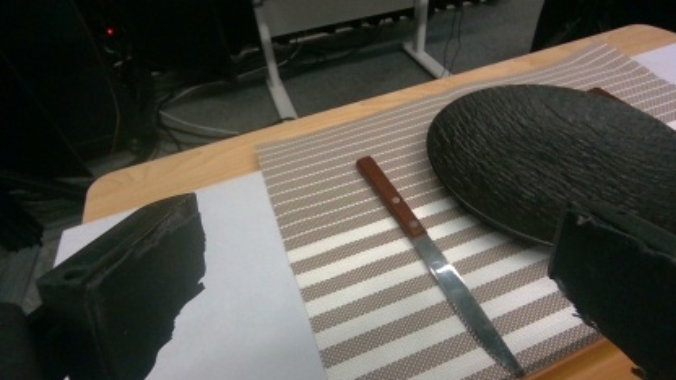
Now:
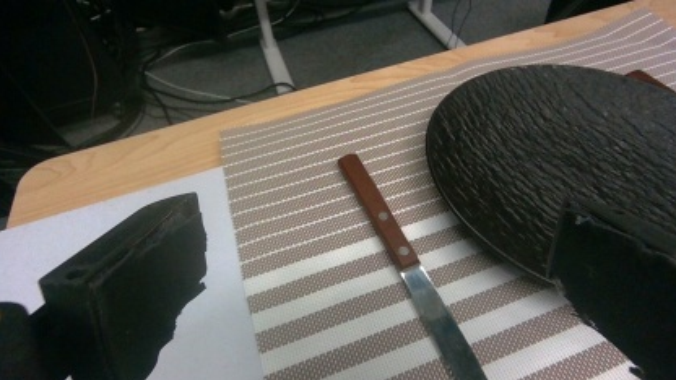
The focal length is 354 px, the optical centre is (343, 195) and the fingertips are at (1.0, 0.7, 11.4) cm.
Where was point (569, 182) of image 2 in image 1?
[542, 171]
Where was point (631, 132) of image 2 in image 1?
[590, 133]
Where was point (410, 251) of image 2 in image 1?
[419, 225]
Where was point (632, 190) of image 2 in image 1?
[593, 176]
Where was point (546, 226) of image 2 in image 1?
[525, 203]
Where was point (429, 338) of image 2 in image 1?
[438, 287]
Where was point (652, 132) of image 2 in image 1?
[607, 132]
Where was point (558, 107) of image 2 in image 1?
[532, 117]
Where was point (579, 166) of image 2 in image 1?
[550, 160]
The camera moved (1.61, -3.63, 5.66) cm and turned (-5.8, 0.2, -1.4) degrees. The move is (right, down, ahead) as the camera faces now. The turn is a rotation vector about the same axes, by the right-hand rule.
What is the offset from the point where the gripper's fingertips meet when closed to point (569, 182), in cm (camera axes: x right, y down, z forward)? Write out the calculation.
Same point in image 1: (542, 171)
Lens distortion: small
With the camera's turn undone = (542, 171) rotated by (5.8, -0.2, 1.4) degrees = (544, 140)
Parallax in y = 140 - 182 = -42 px
Pixels from centre = 140 - 195 = -55 px
Depth = (focal length * move down - pixels from centre * move ahead) / parallax = (354 * (-3.63) - (-55) * 5.66) / (-42) = (-1285.02 - (-311.3)) / (-42) = -973.72 / (-42) = 23.2 cm
Right of the camera ≈ 15.0 cm
Down from the camera ≈ -0.8 cm
Offset = (right, down, depth) - fingertips = (15.0, -0.8, 23.2) - (1.0, 0.7, 11.4) = (14.0, -1.5, 11.8) cm
Would closing now pinch that exact spot? no
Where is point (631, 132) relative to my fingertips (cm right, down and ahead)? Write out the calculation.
Same point in image 1: (590, 133)
Lens distortion: small
With the camera's turn undone = (590, 133) rotated by (5.8, -0.2, 1.4) degrees = (596, 102)
Parallax in x = 596 - 631 = -35 px
Pixels from centre = 596 - 343 = 253 px
Depth = (focal length * move right - pixels from centre * move ahead) / parallax = (354 * 1.61 - 253 * 5.66) / (-35) = (569.94 - 1431.98) / (-35) = -862.04 / (-35) = 24.6 cm
Right of the camera ≈ 20.3 cm
Down from the camera ≈ -4.4 cm
Offset = (right, down, depth) - fingertips = (20.3, -4.4, 24.6) - (1.0, 0.7, 11.4) = (19.3, -5.1, 13.2) cm
Would closing now pinch that exact spot? no
